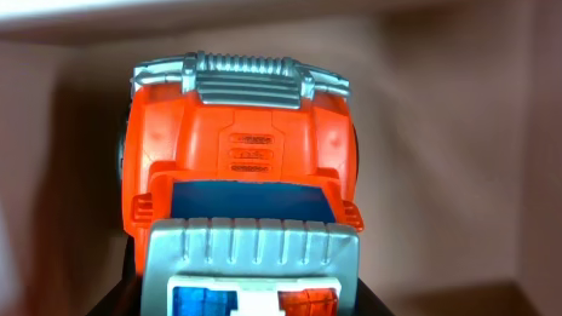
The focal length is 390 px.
Query: How much farther from the camera is pixel (476,32) than pixel (325,300)?
Result: Pixel (476,32) is 4.0in farther back.
Query: Need depth of pixel (377,148) from the camera.
Result: 6.9in from the camera.
Query: Quick one: depth of pixel (483,202)?
Result: It's roughly 7.6in from the lens.
Query: Using depth, how far is pixel (325,300) from pixel (411,256)?
Result: About 5.3in apart.
Query: Could you figure out which of pixel (227,252) and pixel (411,256) is farther away?
Result: I think pixel (411,256).
